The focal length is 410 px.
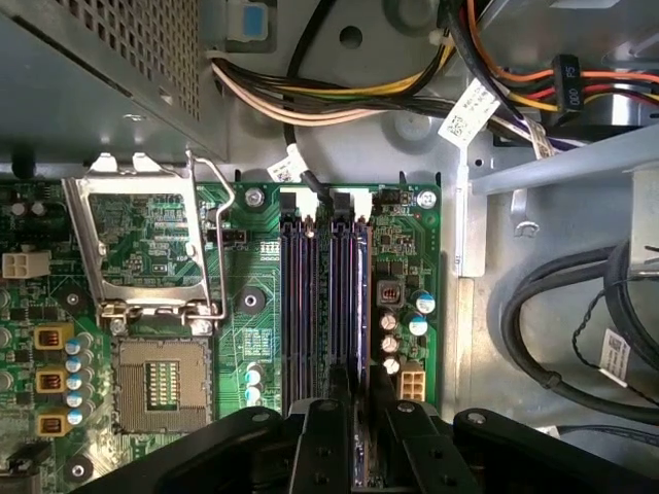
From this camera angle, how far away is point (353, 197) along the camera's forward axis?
0.159 meters

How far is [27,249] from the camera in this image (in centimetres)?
16.4

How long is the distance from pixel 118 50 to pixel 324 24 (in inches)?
4.59

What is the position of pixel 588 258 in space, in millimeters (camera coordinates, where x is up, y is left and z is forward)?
(-3, -113, 176)

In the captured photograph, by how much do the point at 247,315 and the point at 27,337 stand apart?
93mm

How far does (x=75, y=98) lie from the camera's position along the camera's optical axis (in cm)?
8.6

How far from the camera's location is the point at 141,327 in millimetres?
169

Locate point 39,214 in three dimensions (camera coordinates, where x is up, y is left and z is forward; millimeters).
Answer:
(14, 113, 156)

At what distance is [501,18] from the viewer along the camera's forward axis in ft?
0.402

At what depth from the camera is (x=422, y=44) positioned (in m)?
0.177

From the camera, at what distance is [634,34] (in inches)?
5.28

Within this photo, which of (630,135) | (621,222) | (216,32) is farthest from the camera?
(621,222)

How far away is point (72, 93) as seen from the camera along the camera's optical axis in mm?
82

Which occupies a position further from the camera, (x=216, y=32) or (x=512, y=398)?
(x=512, y=398)

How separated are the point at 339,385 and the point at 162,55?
0.372 ft

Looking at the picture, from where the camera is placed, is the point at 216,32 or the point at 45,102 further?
the point at 216,32

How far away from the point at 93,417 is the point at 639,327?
226 millimetres
